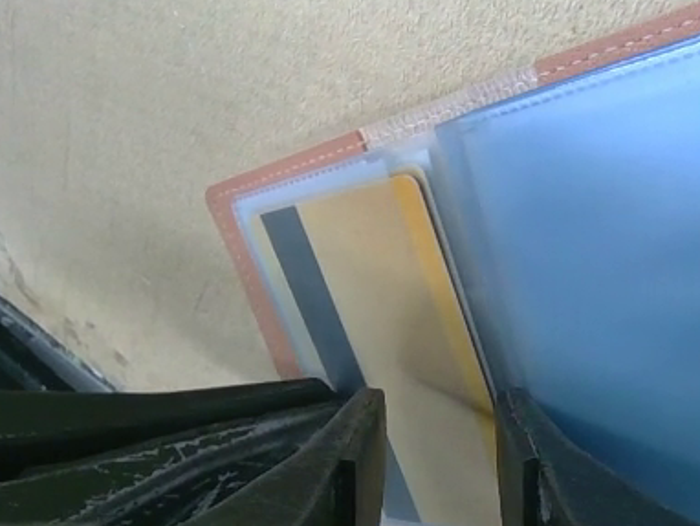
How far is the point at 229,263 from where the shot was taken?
209 mm

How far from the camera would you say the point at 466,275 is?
0.143m

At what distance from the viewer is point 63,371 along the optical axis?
1.073 ft

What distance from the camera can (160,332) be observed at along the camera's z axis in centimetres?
25.2

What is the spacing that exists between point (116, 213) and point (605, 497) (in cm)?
19.8

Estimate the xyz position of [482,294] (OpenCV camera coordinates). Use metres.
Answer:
(0.026, 0.006, 0.141)

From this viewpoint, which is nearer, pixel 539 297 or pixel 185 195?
pixel 539 297

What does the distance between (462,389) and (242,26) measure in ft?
0.316

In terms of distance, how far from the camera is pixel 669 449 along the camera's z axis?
120mm

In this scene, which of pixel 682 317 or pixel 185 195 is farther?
pixel 185 195

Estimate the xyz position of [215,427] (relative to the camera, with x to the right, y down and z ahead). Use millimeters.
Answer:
(-28, 35, 155)

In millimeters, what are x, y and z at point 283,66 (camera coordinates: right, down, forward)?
(-14, -44, 168)

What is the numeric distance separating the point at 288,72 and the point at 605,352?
0.094 meters

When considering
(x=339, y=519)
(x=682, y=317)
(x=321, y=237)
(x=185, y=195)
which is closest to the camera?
(x=339, y=519)

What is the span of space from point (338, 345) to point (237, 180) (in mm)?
51

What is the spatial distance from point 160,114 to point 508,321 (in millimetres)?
120

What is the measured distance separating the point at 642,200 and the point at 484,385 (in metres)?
0.054

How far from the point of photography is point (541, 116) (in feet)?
0.398

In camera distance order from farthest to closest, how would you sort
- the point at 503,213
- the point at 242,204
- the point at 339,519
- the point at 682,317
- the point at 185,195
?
the point at 185,195 → the point at 242,204 → the point at 503,213 → the point at 682,317 → the point at 339,519

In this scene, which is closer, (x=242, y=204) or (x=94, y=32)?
(x=242, y=204)

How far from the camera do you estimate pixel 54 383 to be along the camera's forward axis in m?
0.337

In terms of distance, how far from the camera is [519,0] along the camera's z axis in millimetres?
123

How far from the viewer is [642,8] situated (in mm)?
109
